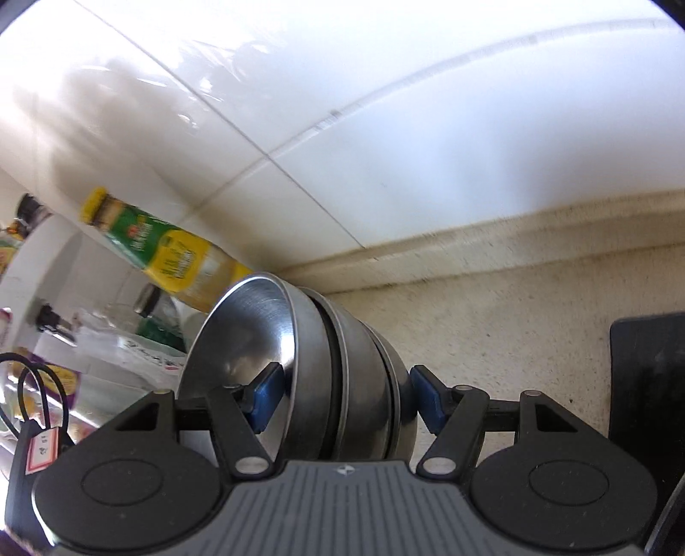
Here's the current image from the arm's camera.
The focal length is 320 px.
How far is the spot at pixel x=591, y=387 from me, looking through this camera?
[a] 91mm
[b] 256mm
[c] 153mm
c
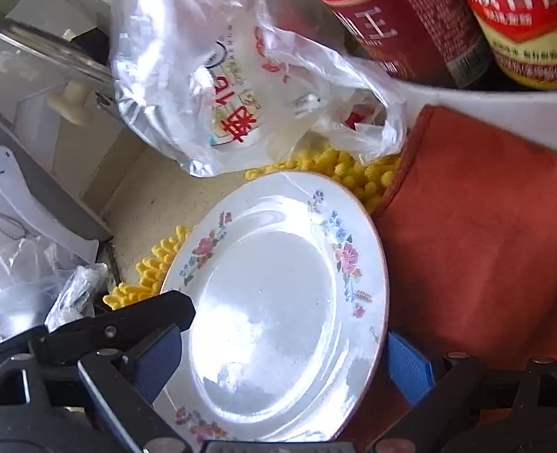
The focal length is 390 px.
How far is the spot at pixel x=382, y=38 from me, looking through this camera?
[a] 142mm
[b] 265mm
a
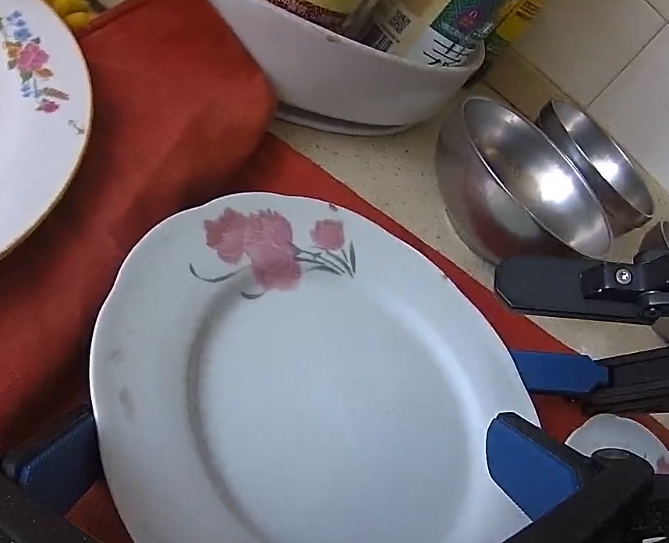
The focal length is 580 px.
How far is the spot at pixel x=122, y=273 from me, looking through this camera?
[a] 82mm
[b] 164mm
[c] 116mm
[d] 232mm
b
